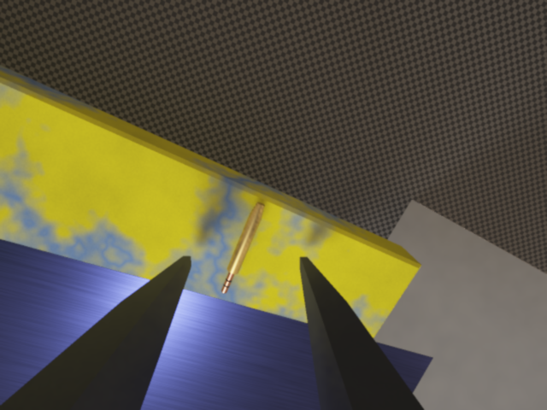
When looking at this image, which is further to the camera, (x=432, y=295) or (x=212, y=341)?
(x=432, y=295)

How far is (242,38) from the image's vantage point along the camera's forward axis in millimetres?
693

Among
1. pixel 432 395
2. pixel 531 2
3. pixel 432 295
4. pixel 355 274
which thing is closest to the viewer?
pixel 355 274

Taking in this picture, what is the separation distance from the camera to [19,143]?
0.467ft

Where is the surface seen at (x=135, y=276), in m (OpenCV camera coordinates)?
(-0.075, 0.039, 0.163)

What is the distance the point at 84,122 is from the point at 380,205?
77.2cm

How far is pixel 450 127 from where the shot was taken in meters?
0.760

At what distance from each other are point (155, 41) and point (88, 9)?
0.154 m

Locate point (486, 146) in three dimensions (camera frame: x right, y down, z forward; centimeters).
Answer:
(55.0, -15.1, 77.5)

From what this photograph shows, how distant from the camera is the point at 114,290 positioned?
0.541ft

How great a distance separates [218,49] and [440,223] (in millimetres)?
641

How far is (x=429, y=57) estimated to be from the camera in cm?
71.3

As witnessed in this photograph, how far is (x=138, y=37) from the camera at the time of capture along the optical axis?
686mm

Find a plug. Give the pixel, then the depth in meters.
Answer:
[244,243], 0.152 meters

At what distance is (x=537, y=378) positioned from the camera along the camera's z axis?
381mm

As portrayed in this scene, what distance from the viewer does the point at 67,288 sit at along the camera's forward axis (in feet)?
0.537

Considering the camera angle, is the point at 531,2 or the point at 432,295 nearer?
the point at 432,295

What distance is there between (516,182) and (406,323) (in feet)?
1.676
